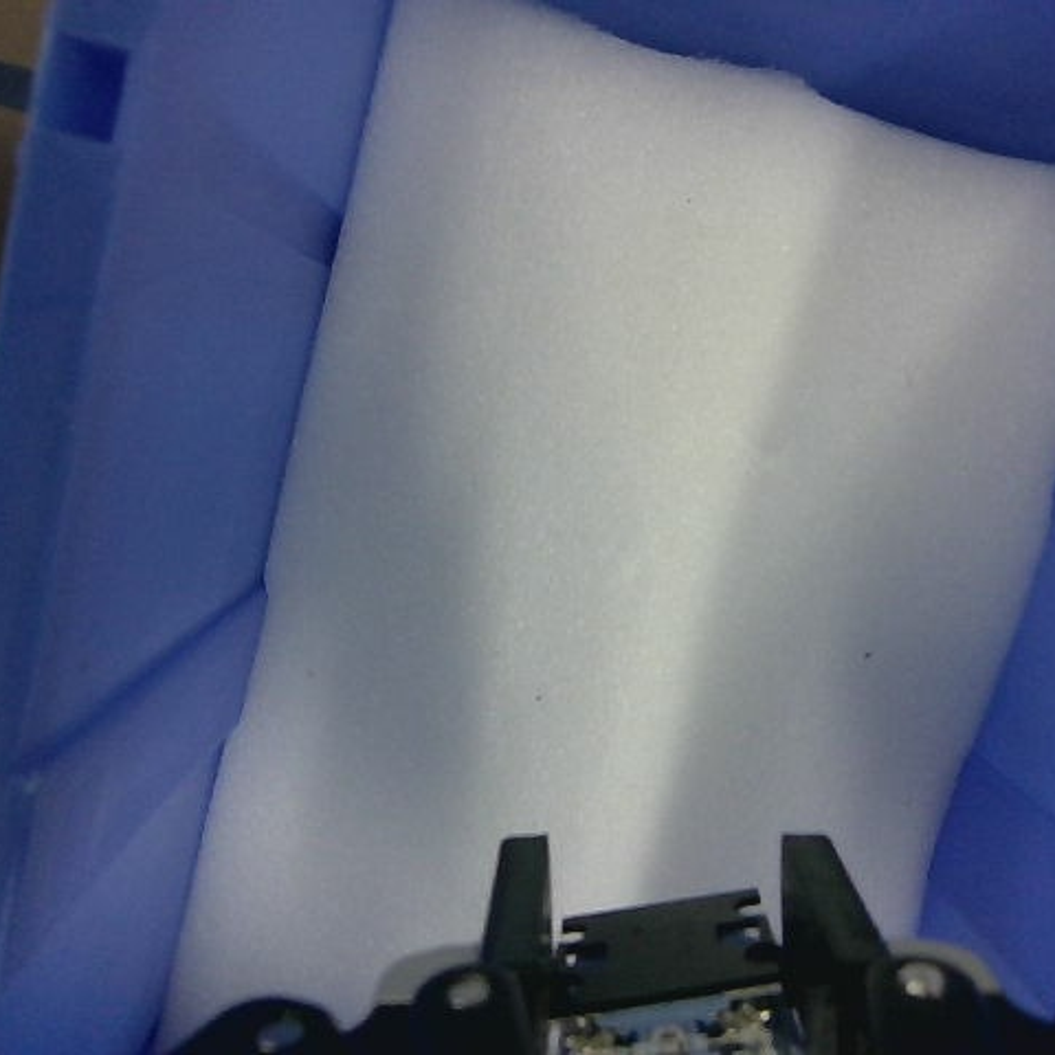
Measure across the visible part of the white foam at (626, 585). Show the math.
Physical span ≈ 17.1 cm
Edges: (282, 504), (994, 672)
Span in pixels = √((994 − 282)² + (672 − 504)²) = 732 px
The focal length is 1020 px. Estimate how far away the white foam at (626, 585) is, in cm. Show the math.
Distance from the camera = focal length × physical span ÷ span in pixels = 1020 × 17.1 ÷ 732 = 23.8 cm
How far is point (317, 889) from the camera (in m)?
0.240
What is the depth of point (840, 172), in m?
0.224
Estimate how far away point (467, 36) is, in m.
0.215
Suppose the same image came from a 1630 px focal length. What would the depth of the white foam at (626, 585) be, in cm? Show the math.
Distance from the camera = focal length × physical span ÷ span in pixels = 1630 × 17.1 ÷ 732 = 38.1 cm
